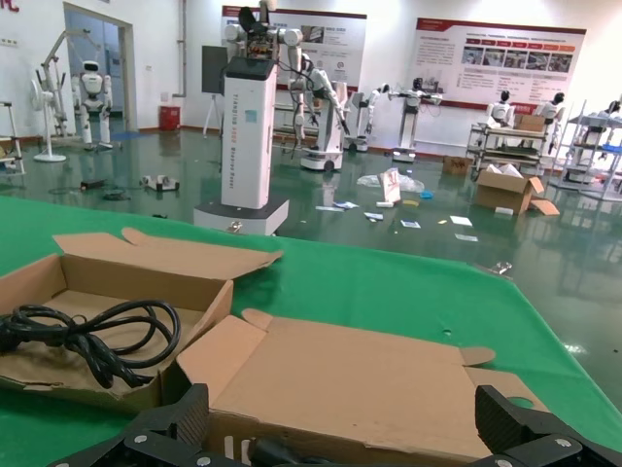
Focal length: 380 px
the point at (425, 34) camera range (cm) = 623.3
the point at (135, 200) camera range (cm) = 353.0
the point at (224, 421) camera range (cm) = 28.0
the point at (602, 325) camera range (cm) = 219.2
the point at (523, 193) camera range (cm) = 441.1
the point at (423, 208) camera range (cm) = 421.1
